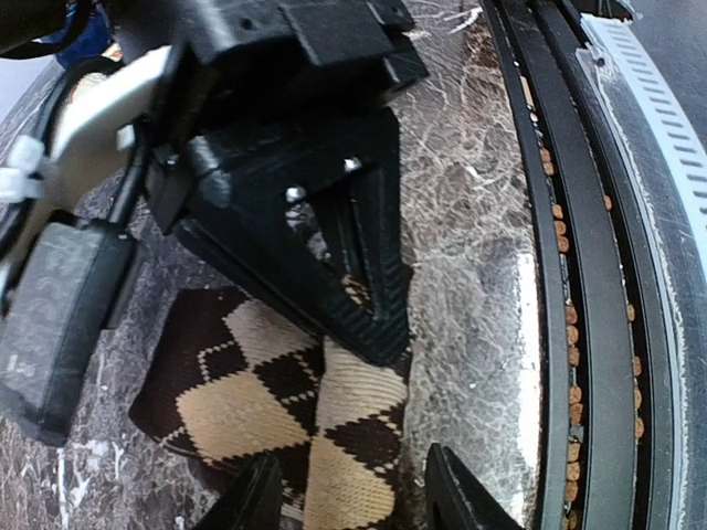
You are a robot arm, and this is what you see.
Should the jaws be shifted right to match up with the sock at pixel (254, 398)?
no
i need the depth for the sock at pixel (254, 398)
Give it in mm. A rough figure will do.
122 mm
